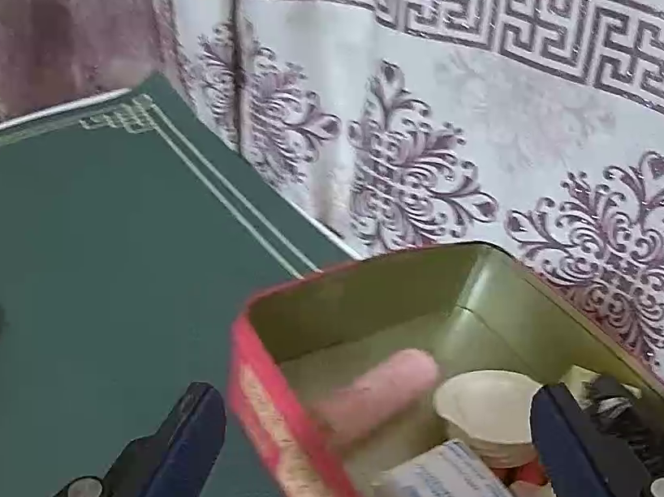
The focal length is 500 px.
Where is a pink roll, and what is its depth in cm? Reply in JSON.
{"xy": [390, 387], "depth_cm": 23.9}
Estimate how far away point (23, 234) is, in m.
0.309
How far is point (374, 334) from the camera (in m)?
0.297
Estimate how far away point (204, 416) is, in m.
0.095
